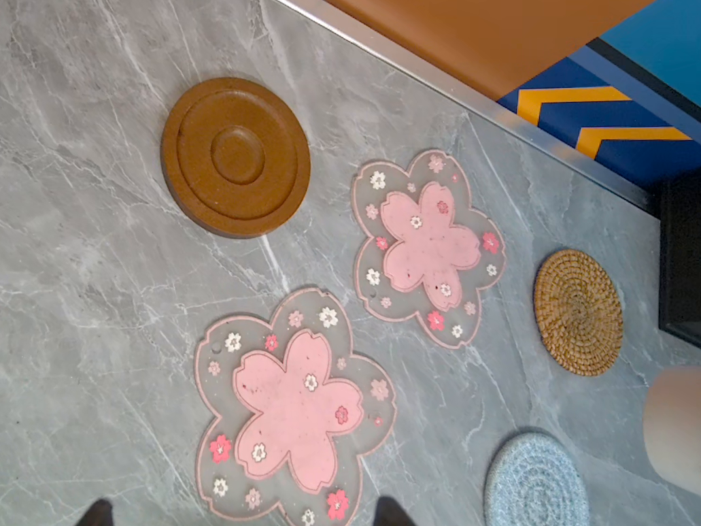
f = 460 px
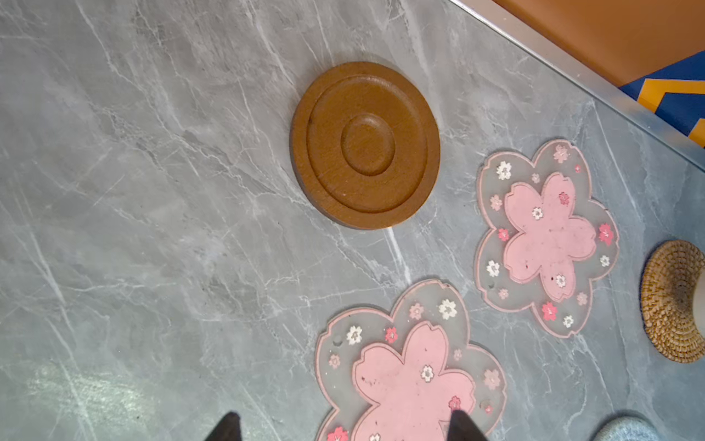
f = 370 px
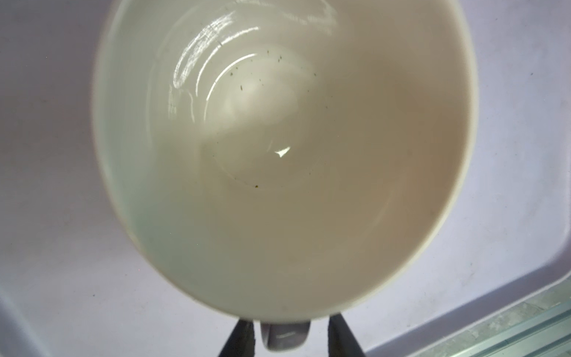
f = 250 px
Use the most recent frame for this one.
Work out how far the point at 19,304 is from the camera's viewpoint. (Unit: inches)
It's 5.3 inches away.
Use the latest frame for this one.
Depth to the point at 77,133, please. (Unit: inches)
The point at 77,133 sits about 4.8 inches away.
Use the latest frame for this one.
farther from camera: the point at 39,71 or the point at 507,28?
The point at 507,28 is the farther one.
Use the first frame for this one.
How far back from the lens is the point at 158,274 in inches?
Its depth is about 11.0 inches.
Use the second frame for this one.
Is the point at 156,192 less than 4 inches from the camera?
Nope
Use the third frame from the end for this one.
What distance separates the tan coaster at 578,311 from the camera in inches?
It's roughly 18.6 inches from the lens.
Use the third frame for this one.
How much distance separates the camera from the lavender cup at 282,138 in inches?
Estimated at 5.2 inches.
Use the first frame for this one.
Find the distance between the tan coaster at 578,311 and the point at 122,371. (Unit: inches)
They're about 15.8 inches apart.
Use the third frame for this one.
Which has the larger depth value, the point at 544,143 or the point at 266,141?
I think the point at 544,143.
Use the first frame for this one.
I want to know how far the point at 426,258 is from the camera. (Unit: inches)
Approximately 15.6 inches.
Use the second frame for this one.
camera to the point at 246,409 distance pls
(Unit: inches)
I'd say 8.9 inches.
